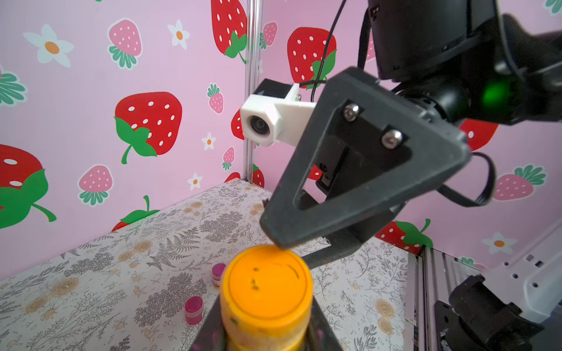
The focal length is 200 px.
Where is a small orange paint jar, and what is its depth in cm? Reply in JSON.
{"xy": [266, 284], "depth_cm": 6.8}
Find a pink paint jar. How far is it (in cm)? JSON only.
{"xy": [194, 305], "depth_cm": 35.4}
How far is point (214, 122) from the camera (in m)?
0.713
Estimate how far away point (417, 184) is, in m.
0.070
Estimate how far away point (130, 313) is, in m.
0.364
